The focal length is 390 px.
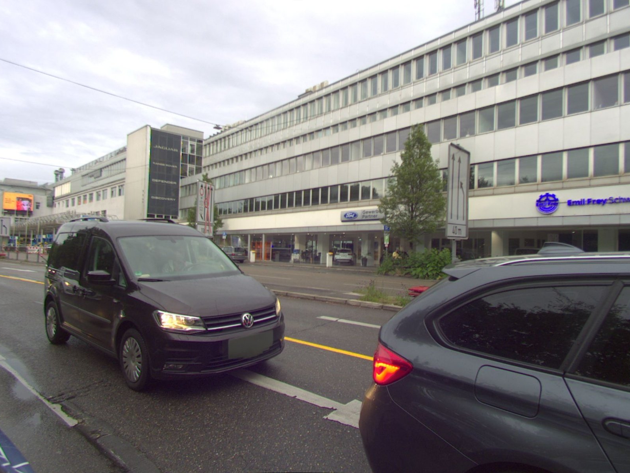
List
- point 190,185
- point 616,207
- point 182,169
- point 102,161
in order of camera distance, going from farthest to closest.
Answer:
point 102,161, point 182,169, point 190,185, point 616,207

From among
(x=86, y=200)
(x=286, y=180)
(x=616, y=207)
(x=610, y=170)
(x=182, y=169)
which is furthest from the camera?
(x=86, y=200)

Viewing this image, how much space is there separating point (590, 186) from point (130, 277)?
936 inches

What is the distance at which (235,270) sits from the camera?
528 cm

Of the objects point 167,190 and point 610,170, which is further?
point 167,190

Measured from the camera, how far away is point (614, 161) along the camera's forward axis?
78.1ft

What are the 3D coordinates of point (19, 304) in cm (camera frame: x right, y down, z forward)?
(-700, 157, 905)

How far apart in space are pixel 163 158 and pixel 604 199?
2179 inches

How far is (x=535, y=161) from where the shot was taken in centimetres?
2497

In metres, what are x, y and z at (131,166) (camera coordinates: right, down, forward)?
(-29.31, -10.78, 61.48)

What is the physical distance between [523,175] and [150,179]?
4977cm

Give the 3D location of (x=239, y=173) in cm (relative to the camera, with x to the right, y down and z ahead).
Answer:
(-937, -760, 4828)

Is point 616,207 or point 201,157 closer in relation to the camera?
point 616,207

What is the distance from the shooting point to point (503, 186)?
24.8 metres

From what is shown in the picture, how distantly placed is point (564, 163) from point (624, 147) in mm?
6855

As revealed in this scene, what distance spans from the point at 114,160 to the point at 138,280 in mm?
73331

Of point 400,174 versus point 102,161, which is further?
point 102,161

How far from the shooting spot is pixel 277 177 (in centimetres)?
4306

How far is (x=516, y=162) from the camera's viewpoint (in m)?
26.7

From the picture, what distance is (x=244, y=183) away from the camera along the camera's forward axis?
47390 millimetres

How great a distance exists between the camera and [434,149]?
92.0ft

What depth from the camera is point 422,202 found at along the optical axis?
24404 mm

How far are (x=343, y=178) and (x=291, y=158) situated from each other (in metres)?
8.22
